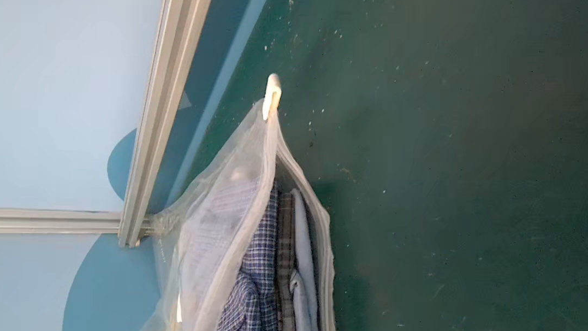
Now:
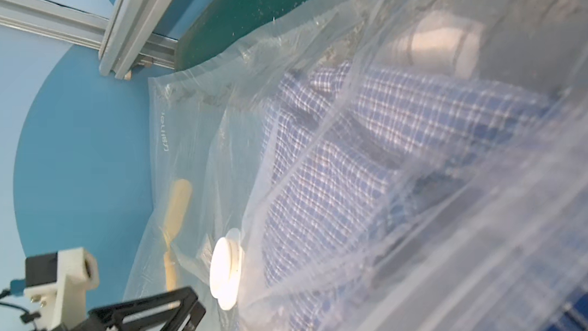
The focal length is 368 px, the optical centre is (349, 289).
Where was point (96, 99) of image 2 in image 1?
[117, 263]
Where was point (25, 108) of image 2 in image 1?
[71, 279]
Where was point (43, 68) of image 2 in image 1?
[83, 252]
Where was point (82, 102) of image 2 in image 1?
[108, 266]
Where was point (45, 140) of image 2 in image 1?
[84, 296]
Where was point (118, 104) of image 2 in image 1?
[132, 262]
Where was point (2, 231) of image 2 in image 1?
out of view
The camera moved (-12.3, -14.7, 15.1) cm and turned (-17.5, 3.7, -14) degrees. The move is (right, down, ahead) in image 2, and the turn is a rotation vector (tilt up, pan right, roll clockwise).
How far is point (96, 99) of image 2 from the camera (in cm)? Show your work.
In image 1: (117, 263)
Lens distortion: small, but non-square pixels can throw off triangulation
Estimated depth: about 53.8 cm
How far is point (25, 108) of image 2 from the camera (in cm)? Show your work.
In image 1: (71, 279)
Lens distortion: small, but non-square pixels can throw off triangulation
Estimated depth: about 49.5 cm
